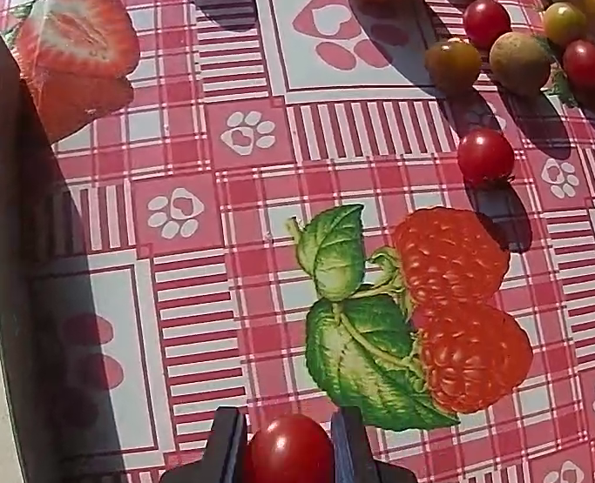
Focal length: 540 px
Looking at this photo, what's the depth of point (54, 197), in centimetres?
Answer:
17.9 centimetres
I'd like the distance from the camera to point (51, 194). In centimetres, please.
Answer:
17.9 centimetres
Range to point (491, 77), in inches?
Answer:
8.8 inches
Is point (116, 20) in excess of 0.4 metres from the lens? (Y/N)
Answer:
N
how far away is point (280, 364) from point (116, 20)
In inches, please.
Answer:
6.1 inches
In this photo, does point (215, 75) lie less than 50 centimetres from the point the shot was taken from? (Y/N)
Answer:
Y
